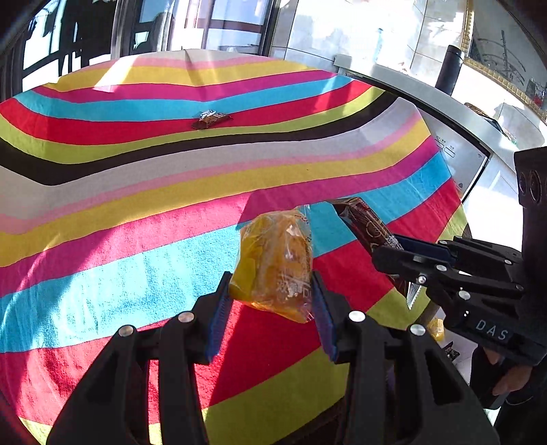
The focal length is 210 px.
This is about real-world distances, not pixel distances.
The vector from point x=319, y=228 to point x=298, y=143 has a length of 0.222 meters.
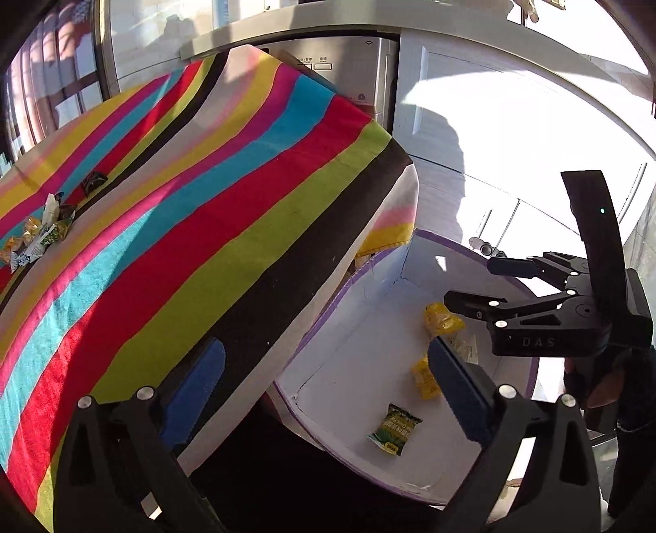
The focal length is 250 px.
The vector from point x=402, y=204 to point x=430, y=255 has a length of 0.109 meters.
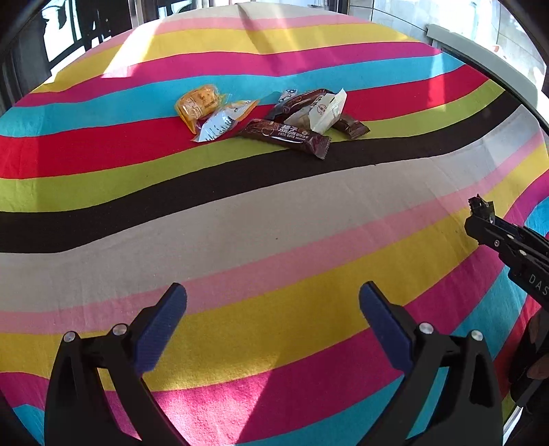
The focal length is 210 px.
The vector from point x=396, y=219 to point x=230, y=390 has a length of 0.175 meters.
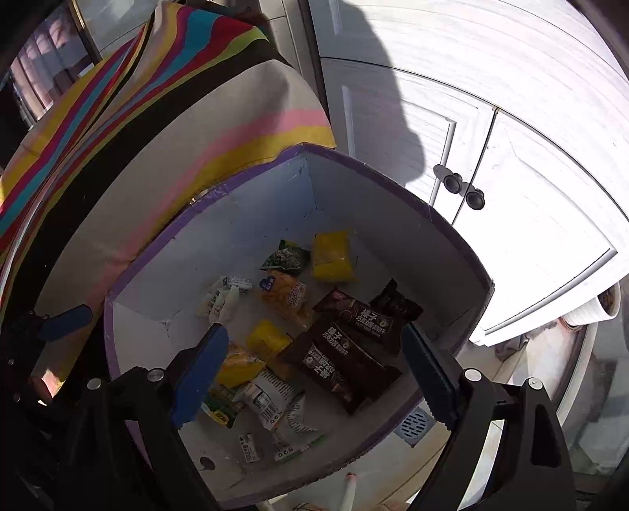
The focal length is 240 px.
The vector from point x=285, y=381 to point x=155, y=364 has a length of 0.158 meters.
